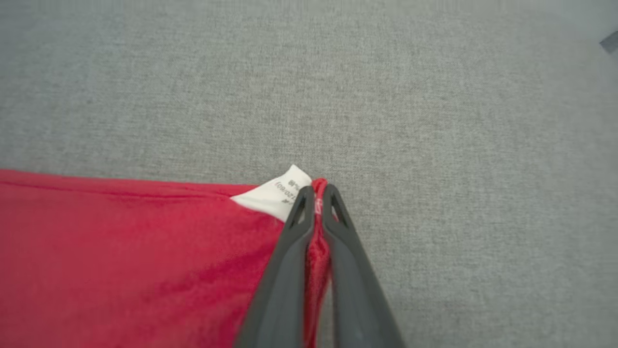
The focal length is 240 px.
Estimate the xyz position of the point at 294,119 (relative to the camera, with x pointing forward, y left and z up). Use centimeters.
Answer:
(12.6, 0.8, 2.8)

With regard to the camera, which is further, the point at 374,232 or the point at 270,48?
the point at 270,48

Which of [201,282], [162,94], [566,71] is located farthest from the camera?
[566,71]

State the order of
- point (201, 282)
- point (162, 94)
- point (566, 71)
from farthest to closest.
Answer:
point (566, 71) > point (162, 94) > point (201, 282)

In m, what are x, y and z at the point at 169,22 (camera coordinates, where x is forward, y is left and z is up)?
(0.143, 0.086, 0.093)

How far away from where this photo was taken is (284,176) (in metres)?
0.112

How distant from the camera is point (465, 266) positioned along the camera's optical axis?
0.113m

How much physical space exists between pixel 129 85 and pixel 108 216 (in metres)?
0.070

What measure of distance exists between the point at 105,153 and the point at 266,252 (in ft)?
0.297

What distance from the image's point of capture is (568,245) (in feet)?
0.401

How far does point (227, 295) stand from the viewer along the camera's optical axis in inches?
3.79

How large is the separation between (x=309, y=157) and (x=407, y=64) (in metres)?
0.091

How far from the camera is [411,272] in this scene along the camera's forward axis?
109 millimetres

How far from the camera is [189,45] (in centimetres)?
13.7

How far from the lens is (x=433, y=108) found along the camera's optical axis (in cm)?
13.9

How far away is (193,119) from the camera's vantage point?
120 millimetres

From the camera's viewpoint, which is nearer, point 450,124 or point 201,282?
point 201,282

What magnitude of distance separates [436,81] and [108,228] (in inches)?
7.41

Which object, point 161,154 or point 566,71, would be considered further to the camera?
point 566,71

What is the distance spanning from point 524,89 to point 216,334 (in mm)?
225

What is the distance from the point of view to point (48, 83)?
0.120 metres

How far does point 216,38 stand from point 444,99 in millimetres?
142

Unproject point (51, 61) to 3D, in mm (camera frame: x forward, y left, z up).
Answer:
(125, 145, 63)
